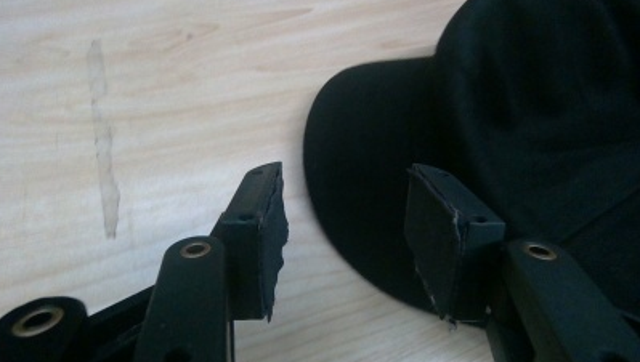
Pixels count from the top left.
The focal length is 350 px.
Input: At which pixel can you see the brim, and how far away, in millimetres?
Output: (x=360, y=205), 182 millimetres
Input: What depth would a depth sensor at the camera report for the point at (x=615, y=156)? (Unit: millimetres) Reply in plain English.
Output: Around 196 millimetres.
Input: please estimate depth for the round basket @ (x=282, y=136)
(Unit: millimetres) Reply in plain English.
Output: I can't tell, because I don't see any round basket.
